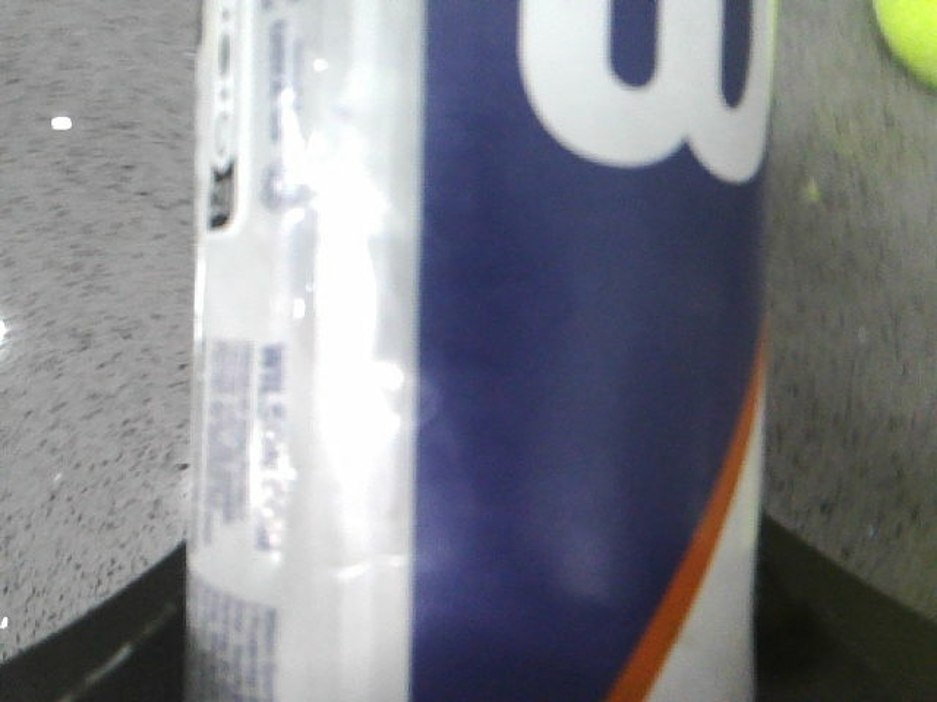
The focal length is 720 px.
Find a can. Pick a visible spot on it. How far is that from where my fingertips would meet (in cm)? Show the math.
Where the fingertips would meet: pixel (482, 531), depth ≈ 11.7 cm
Can: pixel (479, 344), depth ≈ 6.4 cm
Ahead = object depth - fingertip depth = 6.4 - 11.7 = -5.3 cm
Right of the fingertips ≈ -0.2 cm
Down from the fingertips ≈ -3.1 cm
Distance = √(ahead² + right² + down²) = √((-5.3)² + (-0.2)² + (-3.1)²) = 6.1 cm
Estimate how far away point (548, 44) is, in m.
0.065
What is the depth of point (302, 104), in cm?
6.5
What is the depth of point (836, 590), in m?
0.079
